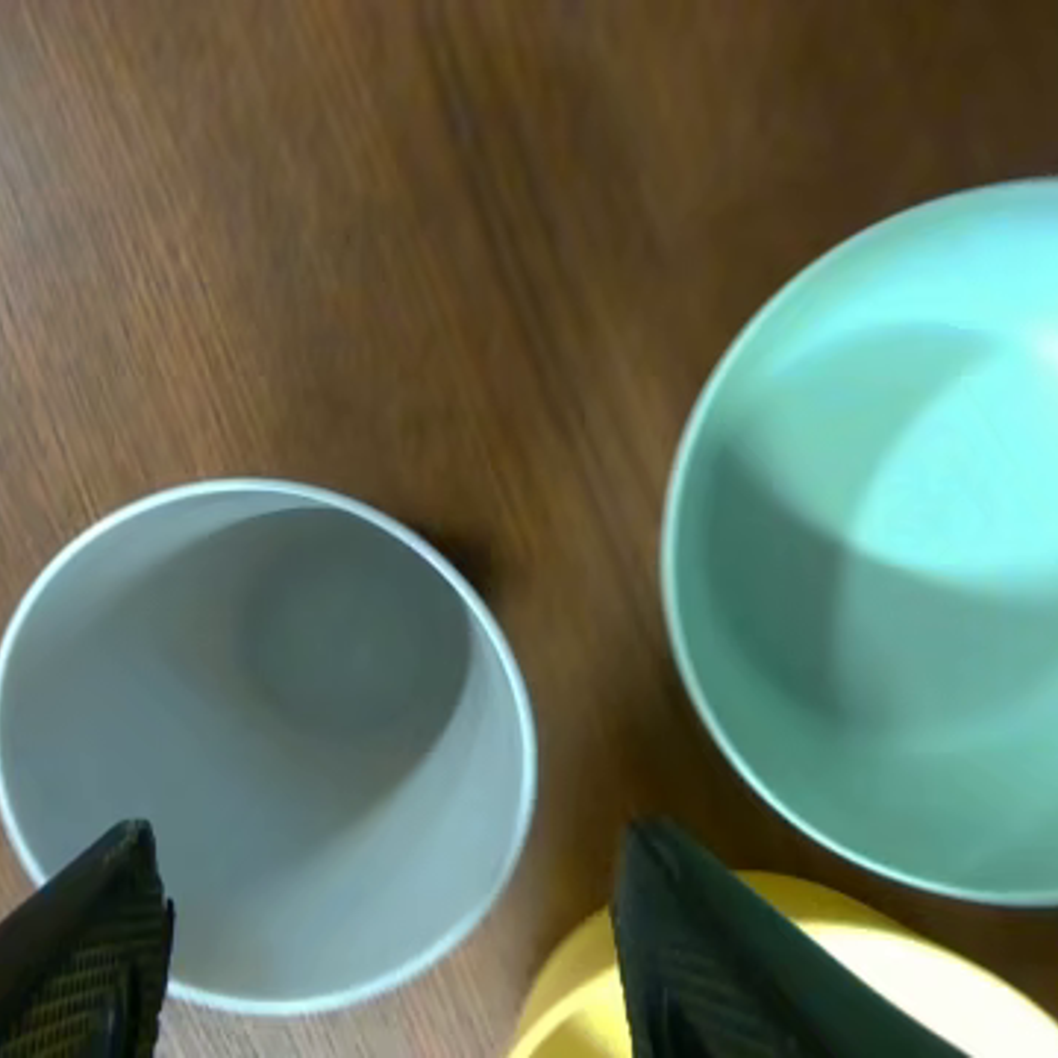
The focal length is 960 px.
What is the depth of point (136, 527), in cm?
14.5
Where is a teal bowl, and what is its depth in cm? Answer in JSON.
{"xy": [1000, 509], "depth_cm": 20.1}
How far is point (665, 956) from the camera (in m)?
0.079
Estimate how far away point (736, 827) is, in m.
0.213
